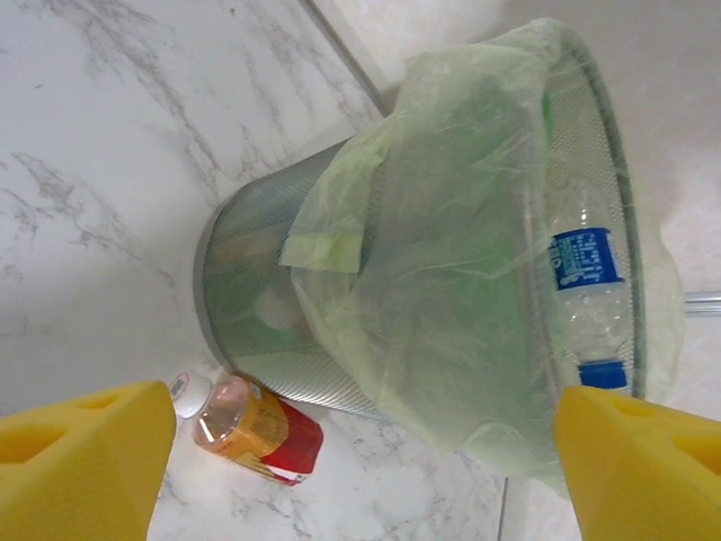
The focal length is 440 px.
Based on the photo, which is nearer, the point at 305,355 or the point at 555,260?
the point at 305,355

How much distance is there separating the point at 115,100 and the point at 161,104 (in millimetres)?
37

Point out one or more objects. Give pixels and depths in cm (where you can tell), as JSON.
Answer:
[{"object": "pale green liner", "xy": [451, 225], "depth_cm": 17.4}, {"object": "clear bottle", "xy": [586, 293]}]

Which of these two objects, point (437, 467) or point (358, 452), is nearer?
point (358, 452)

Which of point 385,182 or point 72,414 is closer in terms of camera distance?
point 72,414

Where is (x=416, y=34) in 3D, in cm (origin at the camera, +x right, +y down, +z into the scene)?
(6.8, -27.9, 52.3)

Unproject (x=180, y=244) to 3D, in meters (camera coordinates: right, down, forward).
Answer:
(-0.145, -0.020, 0.358)

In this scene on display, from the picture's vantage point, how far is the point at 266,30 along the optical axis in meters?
0.45

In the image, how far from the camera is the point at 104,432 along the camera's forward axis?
0.235ft

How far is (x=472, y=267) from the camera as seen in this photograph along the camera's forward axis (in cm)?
17.1

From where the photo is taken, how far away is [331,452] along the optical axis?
463 mm

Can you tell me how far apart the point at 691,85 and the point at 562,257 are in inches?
12.87

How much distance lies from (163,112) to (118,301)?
15.7 cm

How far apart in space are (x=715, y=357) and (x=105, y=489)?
0.94 meters

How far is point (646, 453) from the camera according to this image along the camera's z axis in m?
0.07

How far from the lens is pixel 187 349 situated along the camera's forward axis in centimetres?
35.3

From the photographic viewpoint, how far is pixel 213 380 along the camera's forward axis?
1.209 feet

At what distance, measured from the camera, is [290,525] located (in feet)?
1.35
